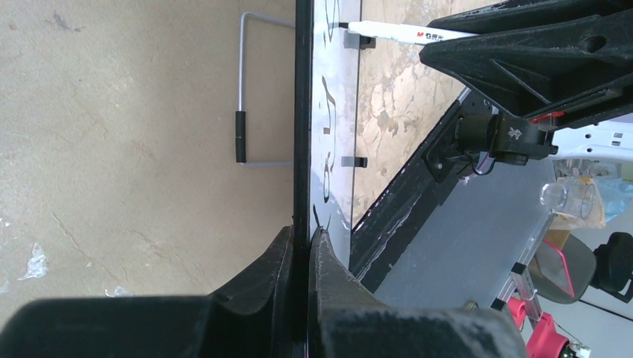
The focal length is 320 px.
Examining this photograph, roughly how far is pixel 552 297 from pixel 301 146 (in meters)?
1.492

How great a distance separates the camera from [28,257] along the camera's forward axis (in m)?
0.254

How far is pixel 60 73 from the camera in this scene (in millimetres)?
245

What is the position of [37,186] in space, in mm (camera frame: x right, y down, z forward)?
(-223, 4, 249)

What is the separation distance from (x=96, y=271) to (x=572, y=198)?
1059 mm

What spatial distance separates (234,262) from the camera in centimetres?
36.2

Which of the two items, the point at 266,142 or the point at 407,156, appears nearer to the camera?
the point at 266,142

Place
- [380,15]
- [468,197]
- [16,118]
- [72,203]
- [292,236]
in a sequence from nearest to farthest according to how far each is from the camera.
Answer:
[292,236], [16,118], [72,203], [380,15], [468,197]

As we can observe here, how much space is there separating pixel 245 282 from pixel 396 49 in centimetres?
44.4

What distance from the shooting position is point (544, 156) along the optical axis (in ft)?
1.447

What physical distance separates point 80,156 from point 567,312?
3397 mm

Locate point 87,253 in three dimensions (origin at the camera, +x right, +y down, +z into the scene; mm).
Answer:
(-204, 63, 276)

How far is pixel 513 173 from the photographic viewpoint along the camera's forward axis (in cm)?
74.0

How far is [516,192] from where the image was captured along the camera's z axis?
76.6 cm

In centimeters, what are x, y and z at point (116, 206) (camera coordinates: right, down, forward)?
(-18.2, 2.2, 28.3)

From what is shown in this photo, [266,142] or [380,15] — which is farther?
[380,15]

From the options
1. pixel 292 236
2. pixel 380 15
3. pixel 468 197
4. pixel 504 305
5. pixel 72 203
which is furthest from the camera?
pixel 504 305

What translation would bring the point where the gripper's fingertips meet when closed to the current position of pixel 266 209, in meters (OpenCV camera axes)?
(-0.057, 0.008, 0.227)

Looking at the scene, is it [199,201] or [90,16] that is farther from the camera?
[199,201]

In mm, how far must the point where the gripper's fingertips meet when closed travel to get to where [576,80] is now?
163

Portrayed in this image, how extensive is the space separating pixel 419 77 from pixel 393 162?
0.447 ft

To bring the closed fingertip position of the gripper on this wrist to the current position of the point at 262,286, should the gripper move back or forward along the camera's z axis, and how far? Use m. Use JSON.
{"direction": "back", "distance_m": 0.065}

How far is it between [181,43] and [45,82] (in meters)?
0.108

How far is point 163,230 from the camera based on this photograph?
1.021ft

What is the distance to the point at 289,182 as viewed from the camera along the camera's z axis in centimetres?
38.7

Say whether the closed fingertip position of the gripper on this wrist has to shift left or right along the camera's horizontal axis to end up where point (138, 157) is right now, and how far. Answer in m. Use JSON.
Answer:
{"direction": "left", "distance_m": 0.157}

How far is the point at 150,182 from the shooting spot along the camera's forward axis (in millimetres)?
296
